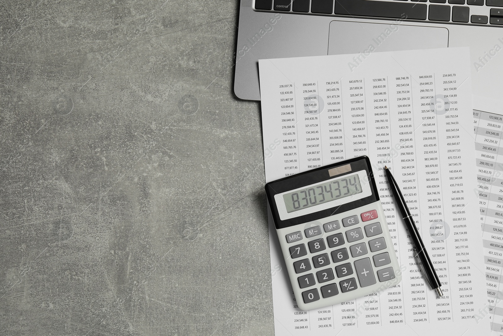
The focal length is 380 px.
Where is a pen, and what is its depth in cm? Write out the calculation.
Location: (414, 235)
Opposite edges: (385, 166), (440, 295)
Apparent size = √((440 − 385)² + (295 − 166)²) = 140 px
Actual size ≈ 14.0 cm
Distance from the camera = focal length × actual size / apparent size = 380 × 14.0 / 140 = 38.0 cm
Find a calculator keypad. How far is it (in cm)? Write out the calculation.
Location: (341, 256)
Opposite edges: (295, 270), (385, 242)
Apparent size = √((385 − 295)² + (270 − 242)²) = 94 px
Actual size ≈ 9.1 cm
Distance from the camera = focal length × actual size / apparent size = 380 × 9.1 / 94 = 36.8 cm
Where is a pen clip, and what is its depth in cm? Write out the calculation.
Location: (421, 266)
Opposite edges: (412, 247), (430, 287)
Apparent size = √((430 − 412)² + (287 − 247)²) = 44 px
Actual size ≈ 4.5 cm
Distance from the camera = focal length × actual size / apparent size = 380 × 4.5 / 44 = 38.9 cm
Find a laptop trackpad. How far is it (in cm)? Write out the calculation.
Location: (383, 37)
Opposite edges: (329, 37), (447, 37)
Apparent size = 447 − 329 = 118 px
Actual size ≈ 12.1 cm
Distance from the camera = focal length × actual size / apparent size = 380 × 12.1 / 118 = 39.0 cm
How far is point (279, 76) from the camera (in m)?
0.39
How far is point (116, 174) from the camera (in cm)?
40.0
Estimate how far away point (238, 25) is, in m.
0.40
